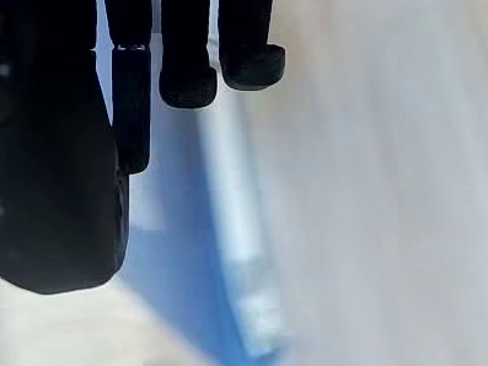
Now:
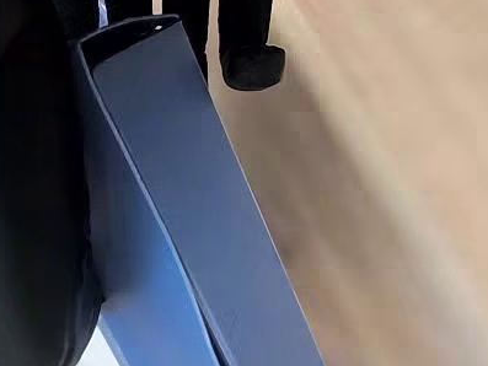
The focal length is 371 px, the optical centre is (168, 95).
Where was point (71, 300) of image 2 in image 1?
on the gripper
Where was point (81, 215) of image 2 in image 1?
on the gripper
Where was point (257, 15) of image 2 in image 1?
on the gripper
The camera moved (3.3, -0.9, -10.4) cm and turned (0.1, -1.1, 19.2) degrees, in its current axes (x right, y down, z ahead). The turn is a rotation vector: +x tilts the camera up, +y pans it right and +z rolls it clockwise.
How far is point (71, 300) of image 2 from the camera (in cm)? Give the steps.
Same point in image 1: it moves with the camera, so can't triangulate
Estimated depth ≈ 7.4 cm
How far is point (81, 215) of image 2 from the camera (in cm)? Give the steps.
Same point in image 1: it moves with the camera, so can't triangulate
Estimated depth ≈ 7.5 cm
